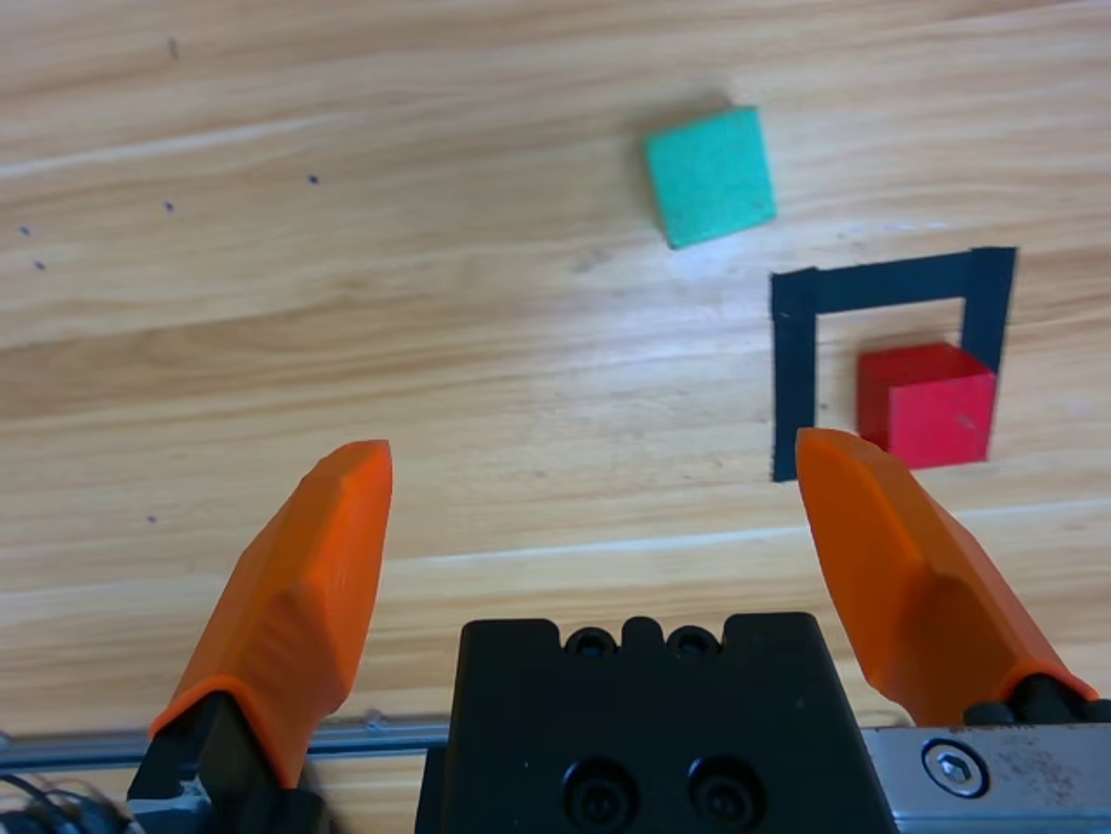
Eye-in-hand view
breadth of the green cube located at (707, 164): 40 mm
point-to-point distance the red cube located at (924, 395)–the green cube located at (707, 164): 127 mm
the red cube located at (924, 395) z-depth: 271 mm
